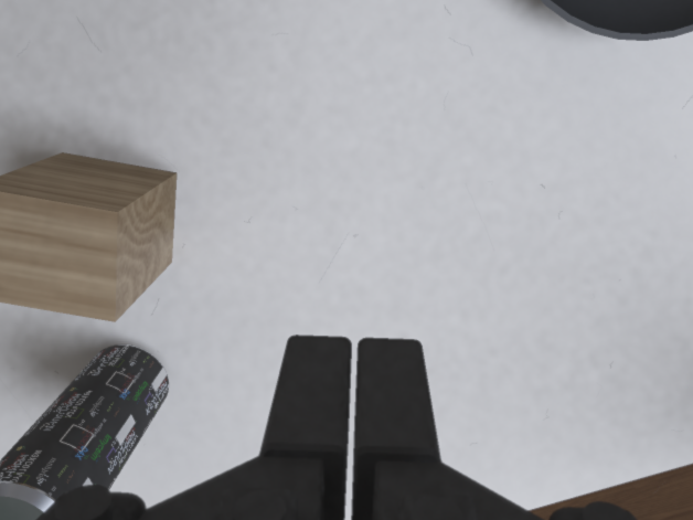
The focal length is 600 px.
Point (492, 216) and the block @ (73, 234) sit about 22.1 cm from each other.
The can @ (74, 438) and point (483, 102) sit about 27.6 cm from each other.
Point (244, 330) and point (53, 365) sit about 13.3 cm from each other.
Point (20, 418) and point (87, 73) sit about 24.5 cm from each other.
Compared with the block @ (73, 234), point (244, 330) is farther from the lens by 10.4 cm.
Of the pair point (20, 418) and point (642, 166), the one farther out is point (20, 418).
In this photo, of point (53, 365) and point (483, 102), the more distant one is point (53, 365).
The z-distance from the camera to the can @ (74, 438) is 30.7 cm.
